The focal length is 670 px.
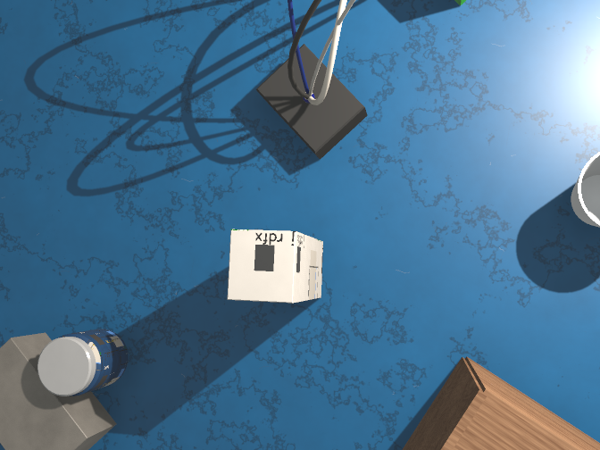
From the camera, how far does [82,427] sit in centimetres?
80.8

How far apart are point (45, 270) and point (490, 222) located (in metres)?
0.59

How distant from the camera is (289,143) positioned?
865 millimetres

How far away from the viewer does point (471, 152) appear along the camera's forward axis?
0.82 m

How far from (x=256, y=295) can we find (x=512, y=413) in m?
0.26

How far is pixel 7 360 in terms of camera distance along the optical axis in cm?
82.5

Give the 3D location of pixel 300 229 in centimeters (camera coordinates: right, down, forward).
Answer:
(0.1, 0.6, 85.3)

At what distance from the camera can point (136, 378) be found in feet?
2.88

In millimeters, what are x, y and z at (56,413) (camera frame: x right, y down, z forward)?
(-292, 227, 808)

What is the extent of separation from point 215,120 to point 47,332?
36.3cm

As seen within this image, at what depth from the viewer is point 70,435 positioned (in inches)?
31.60

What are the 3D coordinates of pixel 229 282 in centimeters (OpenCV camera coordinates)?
(-7.0, 5.7, 66.6)

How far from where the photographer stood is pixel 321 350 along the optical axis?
83.7 centimetres

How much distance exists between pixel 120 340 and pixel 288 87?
390 mm

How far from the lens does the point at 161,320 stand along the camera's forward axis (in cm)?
87.7

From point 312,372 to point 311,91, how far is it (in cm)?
34.6

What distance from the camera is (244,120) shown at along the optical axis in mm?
878
